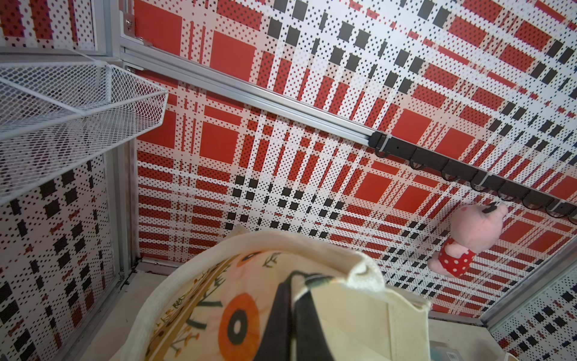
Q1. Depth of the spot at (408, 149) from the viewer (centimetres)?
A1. 39.9cm

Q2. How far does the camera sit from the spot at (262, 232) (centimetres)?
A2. 13.2cm

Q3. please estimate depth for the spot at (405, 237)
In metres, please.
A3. 0.584m

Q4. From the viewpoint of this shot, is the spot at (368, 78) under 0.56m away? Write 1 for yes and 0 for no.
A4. 1

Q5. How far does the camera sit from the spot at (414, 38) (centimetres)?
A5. 34.2cm

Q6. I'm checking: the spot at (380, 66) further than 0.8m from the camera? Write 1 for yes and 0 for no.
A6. 0

